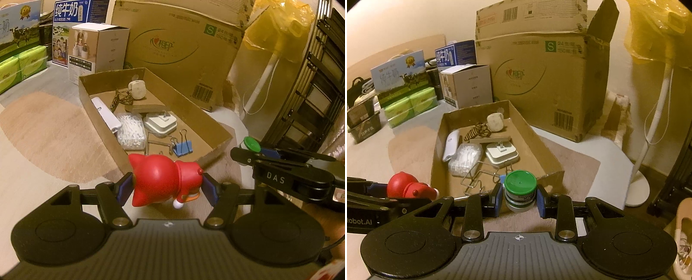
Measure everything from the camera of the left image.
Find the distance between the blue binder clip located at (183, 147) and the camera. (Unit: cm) The blue binder clip located at (183, 147) sits about 33.1 cm away.
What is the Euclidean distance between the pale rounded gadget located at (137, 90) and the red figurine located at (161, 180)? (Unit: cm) Approximately 34.4 cm.
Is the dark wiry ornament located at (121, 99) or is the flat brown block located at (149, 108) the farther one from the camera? The dark wiry ornament, by depth.
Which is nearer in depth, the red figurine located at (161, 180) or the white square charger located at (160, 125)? Closer: the red figurine
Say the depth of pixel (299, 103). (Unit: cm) Roughly 70.9 cm.
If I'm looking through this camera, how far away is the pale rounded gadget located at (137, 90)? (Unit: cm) It's 41.6 cm away.
